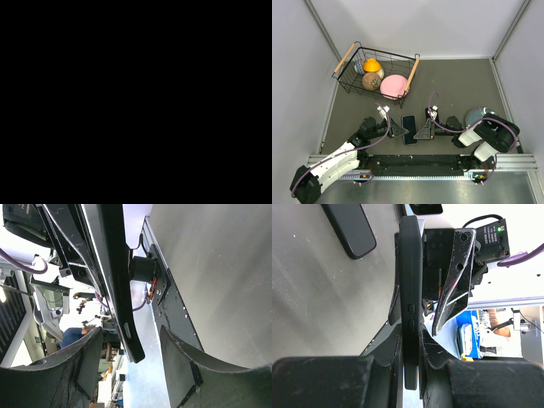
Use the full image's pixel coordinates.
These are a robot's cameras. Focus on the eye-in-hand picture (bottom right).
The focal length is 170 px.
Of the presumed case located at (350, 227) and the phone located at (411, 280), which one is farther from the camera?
The presumed case.
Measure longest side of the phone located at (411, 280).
12.1 cm.
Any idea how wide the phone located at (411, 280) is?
1.2 cm.
